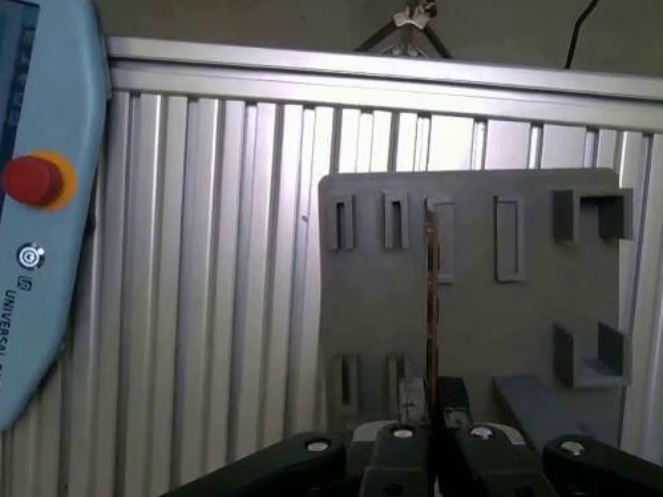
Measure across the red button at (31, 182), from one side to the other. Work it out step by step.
True span ≈ 2.8 cm
Edges: (27, 203), (38, 157)
Span in pixels = √((38 − 27)² + (203 − 157)²) = 47 px
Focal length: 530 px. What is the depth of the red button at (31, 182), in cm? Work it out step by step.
Distance = focal length × true span ÷ span in pixels = 530 × 2.8 ÷ 47 = 31.6 cm
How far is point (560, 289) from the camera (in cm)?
36.4
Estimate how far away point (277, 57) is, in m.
0.35
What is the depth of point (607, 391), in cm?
37.1
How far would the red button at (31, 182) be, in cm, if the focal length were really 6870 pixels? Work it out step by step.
Distance = focal length × true span ÷ span in pixels = 6870 × 2.8 ÷ 47 = 409.3 cm
